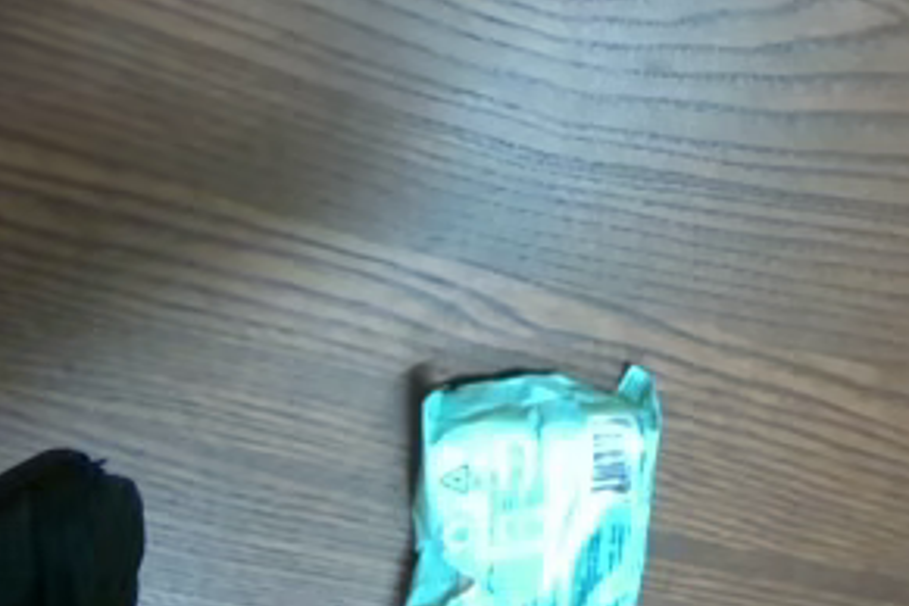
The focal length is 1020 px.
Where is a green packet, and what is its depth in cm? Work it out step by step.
Pixel: (535, 438)
Endpoints: (418, 532), (645, 553)
Size in pixels = √((645 − 418)² + (553 − 532)²) = 228 px
True size ≈ 7.1 cm
Depth = focal length × true size ÷ size in pixels = 1020 × 7.1 ÷ 228 = 31.8 cm
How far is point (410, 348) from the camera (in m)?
0.313
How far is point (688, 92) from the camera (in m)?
0.328
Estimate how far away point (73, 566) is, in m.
0.091
